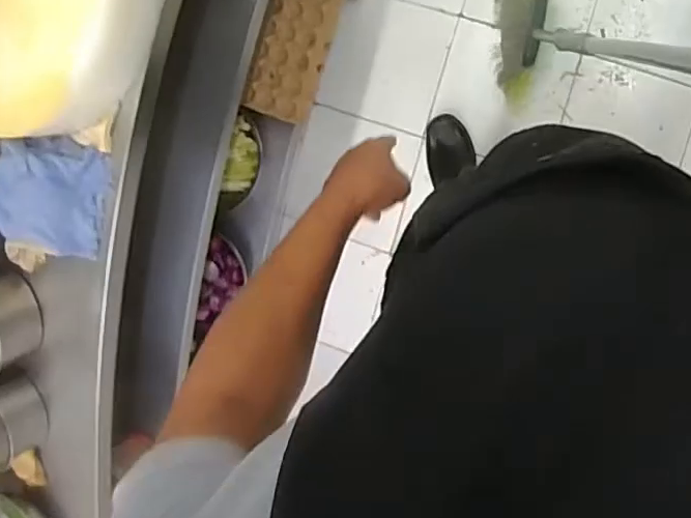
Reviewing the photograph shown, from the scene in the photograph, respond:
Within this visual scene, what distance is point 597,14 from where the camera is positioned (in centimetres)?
132.4

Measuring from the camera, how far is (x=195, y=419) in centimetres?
48.2

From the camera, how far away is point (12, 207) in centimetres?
80.8

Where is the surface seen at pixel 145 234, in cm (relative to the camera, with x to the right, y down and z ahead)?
(-37.5, -3.3, 115.7)

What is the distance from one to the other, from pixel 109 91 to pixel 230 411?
46.9cm

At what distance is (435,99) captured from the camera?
1486 mm

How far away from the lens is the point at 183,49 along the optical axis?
105.8cm

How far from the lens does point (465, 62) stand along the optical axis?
1440mm

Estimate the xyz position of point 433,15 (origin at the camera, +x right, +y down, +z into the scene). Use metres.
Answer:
(0.203, -0.582, 1.441)

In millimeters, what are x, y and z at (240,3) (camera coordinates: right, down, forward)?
(-198, -436, 1052)

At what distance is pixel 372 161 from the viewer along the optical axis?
685 mm

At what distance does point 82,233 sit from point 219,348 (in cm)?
40.9

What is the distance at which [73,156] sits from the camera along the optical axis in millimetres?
781

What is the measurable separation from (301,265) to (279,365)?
9.7 cm

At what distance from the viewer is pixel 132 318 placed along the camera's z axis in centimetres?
120.0
